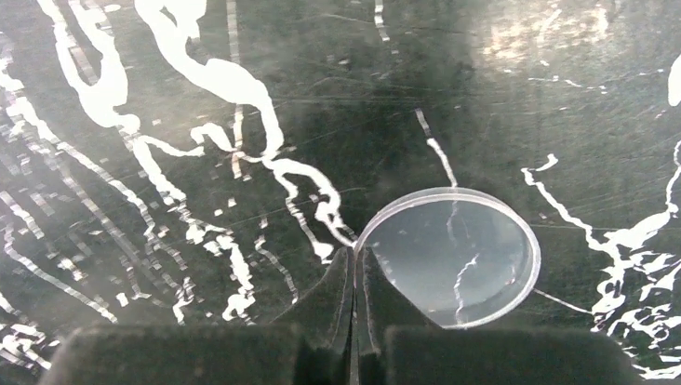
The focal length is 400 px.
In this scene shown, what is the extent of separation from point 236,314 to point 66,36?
0.130m

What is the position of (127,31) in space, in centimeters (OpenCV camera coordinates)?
(-6.4, -4.9, 12.5)

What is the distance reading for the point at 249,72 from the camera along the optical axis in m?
0.125

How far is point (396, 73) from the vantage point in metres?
0.117

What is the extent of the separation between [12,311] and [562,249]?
27.8 cm

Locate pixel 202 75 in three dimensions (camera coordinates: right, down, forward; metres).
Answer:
(-0.043, -0.036, 0.128)

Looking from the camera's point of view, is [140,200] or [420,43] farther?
[140,200]

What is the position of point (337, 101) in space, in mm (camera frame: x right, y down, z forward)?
(-1, -28, 125)

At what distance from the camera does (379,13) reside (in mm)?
109

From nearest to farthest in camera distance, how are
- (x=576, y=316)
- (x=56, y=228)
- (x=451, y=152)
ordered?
(x=451, y=152), (x=576, y=316), (x=56, y=228)

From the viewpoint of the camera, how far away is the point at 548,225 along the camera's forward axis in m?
0.135

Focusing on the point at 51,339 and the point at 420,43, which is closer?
the point at 420,43

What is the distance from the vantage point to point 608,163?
0.391 feet

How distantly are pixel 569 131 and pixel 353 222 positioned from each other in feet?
0.253

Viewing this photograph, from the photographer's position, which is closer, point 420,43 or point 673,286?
point 420,43

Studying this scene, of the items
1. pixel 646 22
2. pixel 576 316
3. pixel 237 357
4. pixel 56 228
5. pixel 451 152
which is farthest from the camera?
pixel 56 228

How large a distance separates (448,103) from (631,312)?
11.4 cm

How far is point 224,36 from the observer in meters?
0.120

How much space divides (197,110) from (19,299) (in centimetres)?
17.2

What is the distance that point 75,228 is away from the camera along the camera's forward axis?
17.9 cm

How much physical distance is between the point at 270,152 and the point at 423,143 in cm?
5.2

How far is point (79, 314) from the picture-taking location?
217 mm

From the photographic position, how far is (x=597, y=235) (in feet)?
0.438
